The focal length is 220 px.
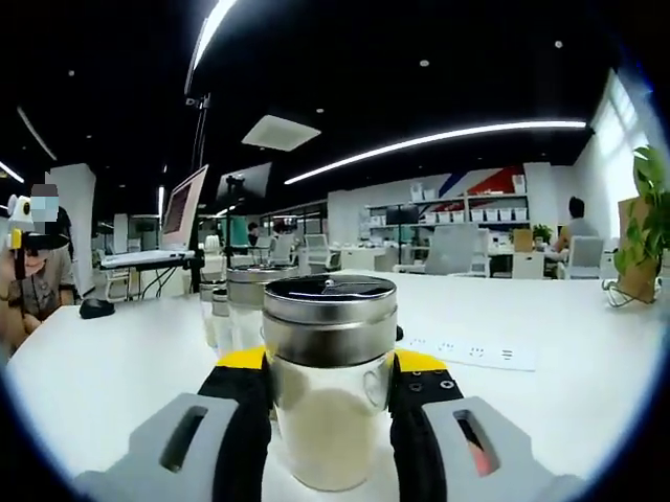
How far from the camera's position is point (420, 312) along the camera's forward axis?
0.412m

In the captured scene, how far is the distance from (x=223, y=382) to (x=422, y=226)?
5.351 meters

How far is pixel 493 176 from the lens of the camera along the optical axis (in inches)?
144.08

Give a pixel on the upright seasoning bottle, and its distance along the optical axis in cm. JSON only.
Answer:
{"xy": [329, 387], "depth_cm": 7.0}

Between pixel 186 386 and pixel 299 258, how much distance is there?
399.9cm

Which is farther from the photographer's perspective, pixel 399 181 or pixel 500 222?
pixel 399 181

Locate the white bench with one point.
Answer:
(544, 417)

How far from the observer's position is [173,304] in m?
0.441

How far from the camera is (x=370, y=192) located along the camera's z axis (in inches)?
206.10

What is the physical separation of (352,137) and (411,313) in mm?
3557

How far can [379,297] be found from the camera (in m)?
0.078

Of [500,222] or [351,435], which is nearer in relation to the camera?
[351,435]

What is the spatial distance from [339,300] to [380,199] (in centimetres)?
537.0

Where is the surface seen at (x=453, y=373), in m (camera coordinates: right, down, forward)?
(0.131, 0.134, 0.187)

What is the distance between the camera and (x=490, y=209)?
3680 mm

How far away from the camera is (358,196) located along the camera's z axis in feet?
17.390

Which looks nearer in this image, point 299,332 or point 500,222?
point 299,332

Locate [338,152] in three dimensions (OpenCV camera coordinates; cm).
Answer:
(11.0, -188.6, 396.4)

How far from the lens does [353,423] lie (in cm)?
7.4
